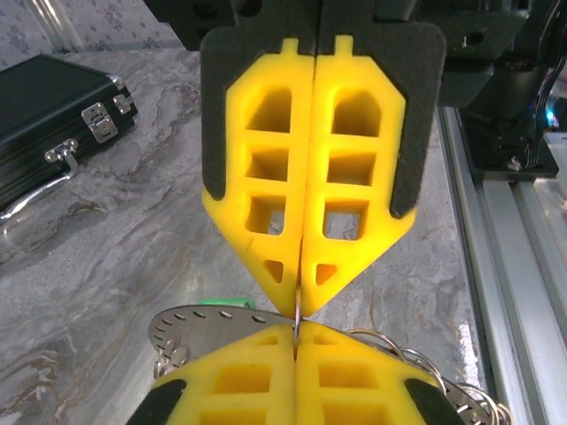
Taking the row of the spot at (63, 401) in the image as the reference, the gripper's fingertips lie above it.
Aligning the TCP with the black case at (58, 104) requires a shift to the left.
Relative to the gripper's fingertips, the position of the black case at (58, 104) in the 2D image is higher.
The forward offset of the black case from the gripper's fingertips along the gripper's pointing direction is 0.31m.
